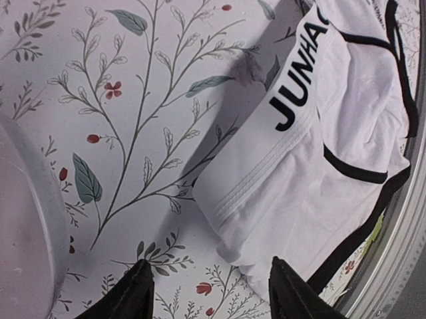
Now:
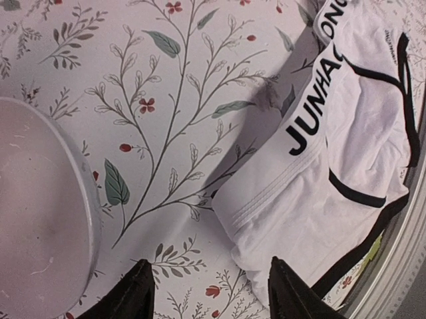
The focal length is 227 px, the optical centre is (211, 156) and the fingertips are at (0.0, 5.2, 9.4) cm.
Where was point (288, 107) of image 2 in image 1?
[272, 78]
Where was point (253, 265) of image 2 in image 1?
[246, 259]
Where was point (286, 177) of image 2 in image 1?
[274, 157]
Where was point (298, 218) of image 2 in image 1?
[292, 202]
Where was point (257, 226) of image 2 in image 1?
[244, 216]
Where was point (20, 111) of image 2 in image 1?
out of view
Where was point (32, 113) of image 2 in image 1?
out of view
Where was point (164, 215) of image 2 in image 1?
[141, 210]
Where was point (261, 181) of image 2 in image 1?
[246, 164]
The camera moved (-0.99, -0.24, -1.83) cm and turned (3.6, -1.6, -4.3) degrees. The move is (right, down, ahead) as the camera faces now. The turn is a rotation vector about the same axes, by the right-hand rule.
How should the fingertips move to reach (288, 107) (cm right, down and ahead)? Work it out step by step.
Same point in image 1: (272, 78)
Lens distortion: small
Corrected for the turn = (272, 78) rotated by (-3.6, 1.6, 4.3) degrees = (283, 98)
Parallax in y = 98 - 107 = -9 px, too small to triangulate
Depth by eye ≈ 17.4 cm
Right of the camera ≈ 6.2 cm
Down from the camera ≈ -4.0 cm
From the fingertips = (right, down, depth) - fingertips = (6.2, -4.0, 17.4) - (0.0, 5.2, 9.4) = (6.2, -9.2, 8.0) cm
Between the fingers? no
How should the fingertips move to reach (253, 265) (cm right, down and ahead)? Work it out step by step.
Same point in image 1: (246, 259)
Lens distortion: too large to triangulate
Depth by eye ≈ 13.8 cm
Right of the camera ≈ 2.9 cm
Down from the camera ≈ 7.3 cm
From the fingertips = (right, down, depth) - fingertips = (2.9, 7.3, 13.8) - (0.0, 5.2, 9.4) = (2.9, 2.1, 4.4) cm
Between the fingers? no
